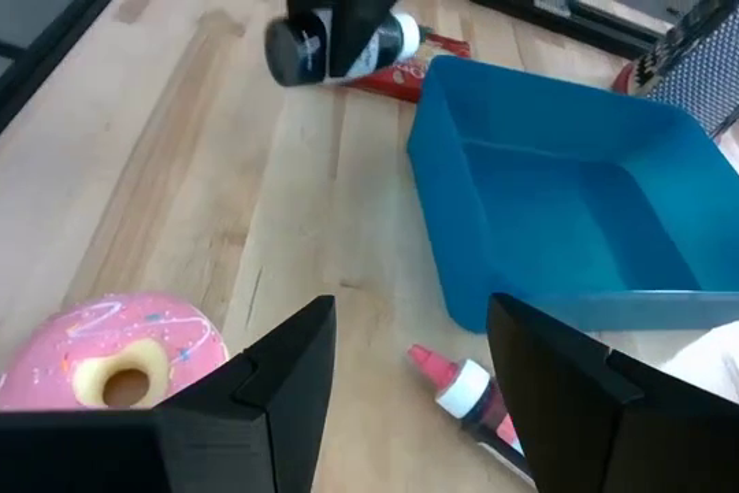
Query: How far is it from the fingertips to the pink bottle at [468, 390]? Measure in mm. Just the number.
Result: 118
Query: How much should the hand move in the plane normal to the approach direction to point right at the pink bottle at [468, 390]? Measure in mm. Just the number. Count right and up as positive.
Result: [+31, -83]
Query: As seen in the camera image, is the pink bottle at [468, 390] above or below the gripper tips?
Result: below
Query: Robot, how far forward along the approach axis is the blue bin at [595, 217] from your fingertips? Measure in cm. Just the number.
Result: 25.3
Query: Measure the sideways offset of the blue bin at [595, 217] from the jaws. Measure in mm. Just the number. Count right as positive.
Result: +165
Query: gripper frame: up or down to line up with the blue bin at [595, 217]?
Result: down
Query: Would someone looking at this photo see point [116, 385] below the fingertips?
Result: yes
